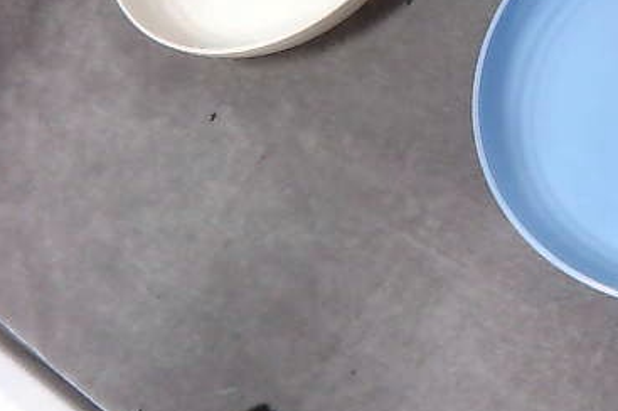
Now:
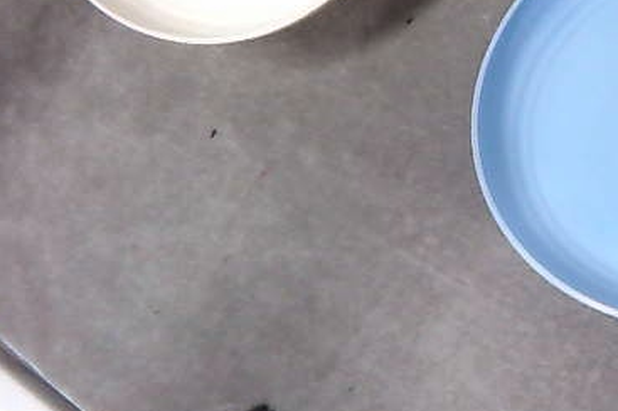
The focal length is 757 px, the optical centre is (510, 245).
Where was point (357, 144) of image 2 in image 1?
[358, 126]
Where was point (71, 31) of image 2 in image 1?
[69, 14]
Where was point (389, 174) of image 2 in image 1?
[390, 156]
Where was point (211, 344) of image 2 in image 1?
[213, 328]
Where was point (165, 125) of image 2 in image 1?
[165, 109]
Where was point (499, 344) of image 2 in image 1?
[501, 326]
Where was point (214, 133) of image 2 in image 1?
[214, 117]
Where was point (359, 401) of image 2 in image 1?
[361, 384]
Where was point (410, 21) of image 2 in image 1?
[409, 1]
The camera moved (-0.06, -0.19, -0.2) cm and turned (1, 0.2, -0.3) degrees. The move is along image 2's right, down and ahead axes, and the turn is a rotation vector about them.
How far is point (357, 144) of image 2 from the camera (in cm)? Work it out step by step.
Match in image 1: (358, 126)
Lens distortion: small
Without the rotation = (358, 126) rotated by (-1, -0.2, 0.3) degrees = (356, 139)
Parallax in y = 139 − 144 = -5 px, too small to triangulate
Depth ≈ 38.2 cm
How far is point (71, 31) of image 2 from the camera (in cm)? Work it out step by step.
Match in image 1: (69, 14)
Lens distortion: small
Without the rotation = (69, 14) rotated by (-1, -0.2, 0.3) degrees = (69, 26)
Parallax in y = 26 − 31 = -5 px, too small to triangulate
Depth ≈ 46.5 cm
